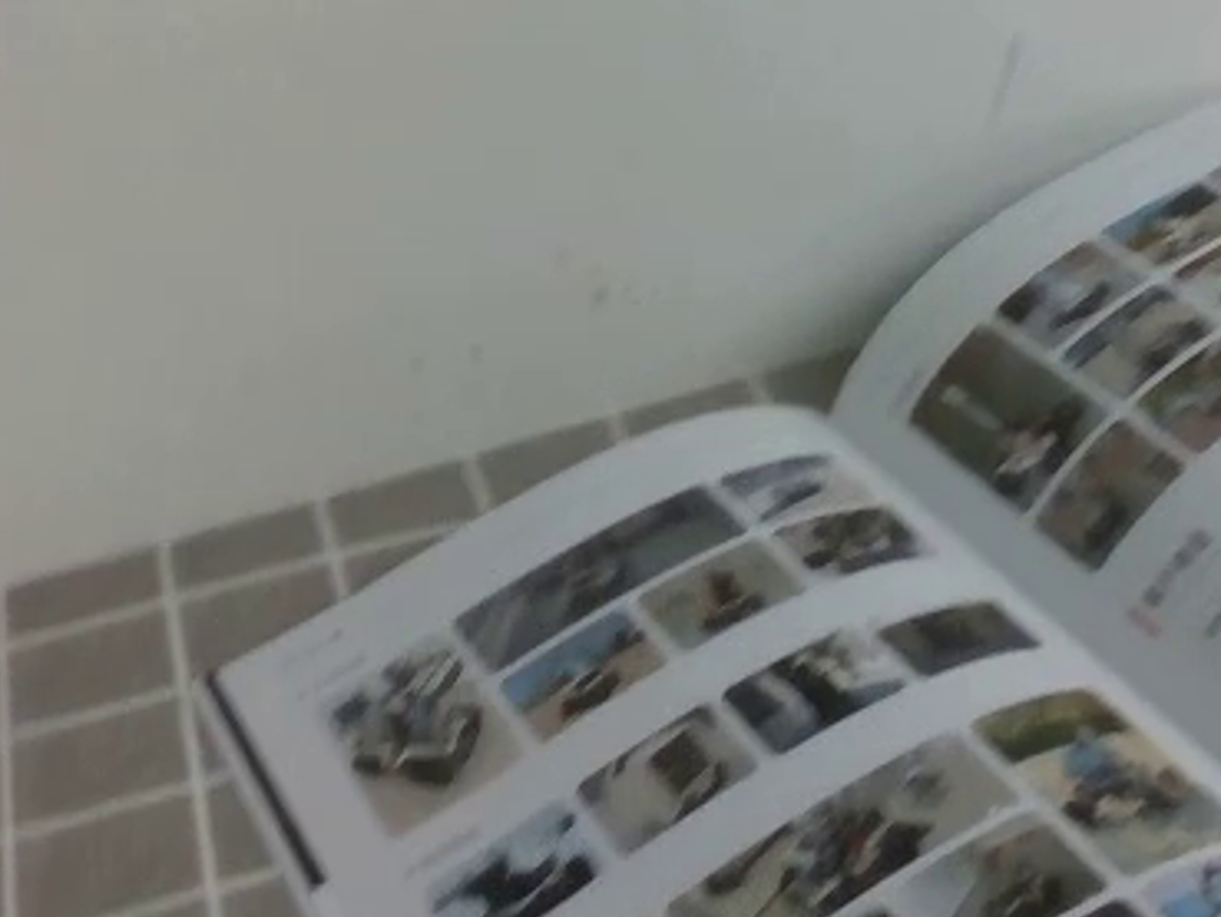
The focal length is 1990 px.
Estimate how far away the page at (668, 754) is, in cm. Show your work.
Real size ≈ 25.6 cm
Edge pixels: (233, 754), (1202, 754)
Size in the image = 1202 - 233 = 969 px
Depth = focal length * real size / size in the image = 1990 * 25.6 / 969 = 52.6 cm
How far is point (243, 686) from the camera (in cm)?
56.5
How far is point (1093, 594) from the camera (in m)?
0.560
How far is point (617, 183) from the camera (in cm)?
60.4
